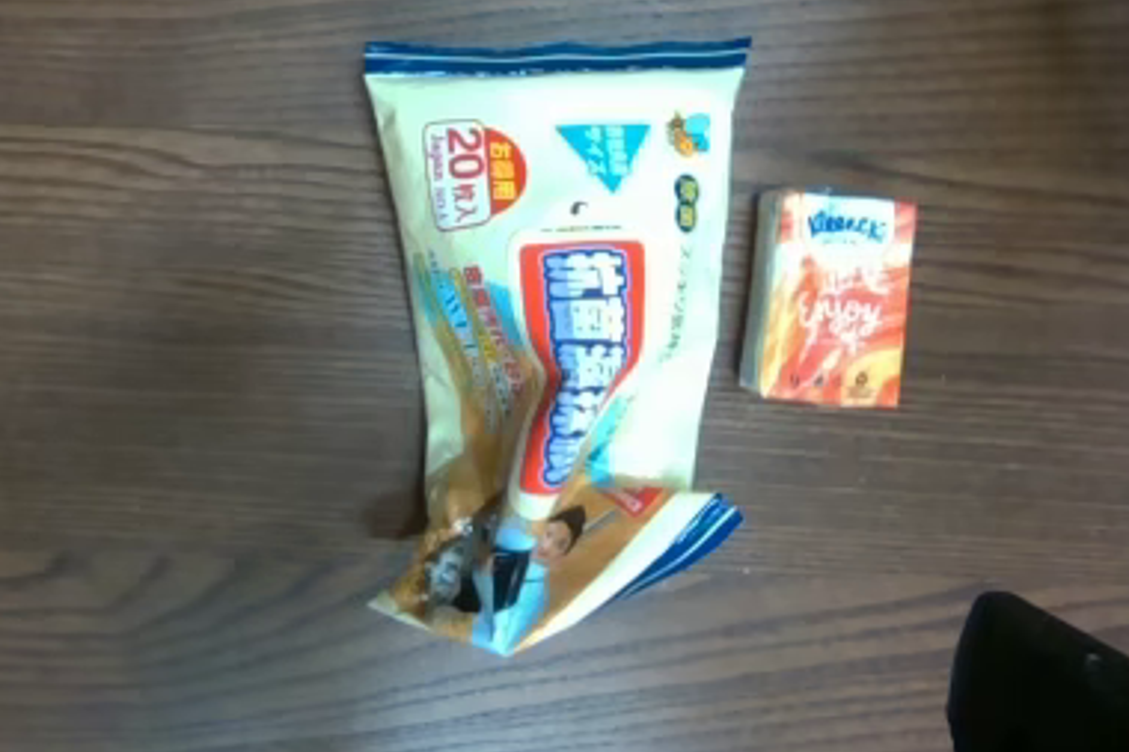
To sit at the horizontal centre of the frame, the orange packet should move left.
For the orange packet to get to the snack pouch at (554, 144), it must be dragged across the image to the left.
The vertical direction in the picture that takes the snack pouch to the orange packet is down.
